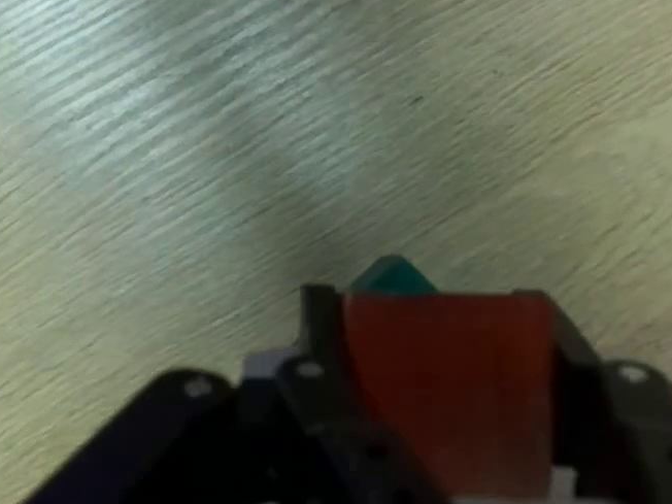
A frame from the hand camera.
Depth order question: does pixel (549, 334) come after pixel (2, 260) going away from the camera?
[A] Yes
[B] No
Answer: B
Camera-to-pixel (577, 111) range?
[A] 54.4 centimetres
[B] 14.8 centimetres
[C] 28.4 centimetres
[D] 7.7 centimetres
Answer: C
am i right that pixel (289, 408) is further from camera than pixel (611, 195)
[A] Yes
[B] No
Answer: B
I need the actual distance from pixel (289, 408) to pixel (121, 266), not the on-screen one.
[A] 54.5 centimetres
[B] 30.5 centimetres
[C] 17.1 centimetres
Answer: C
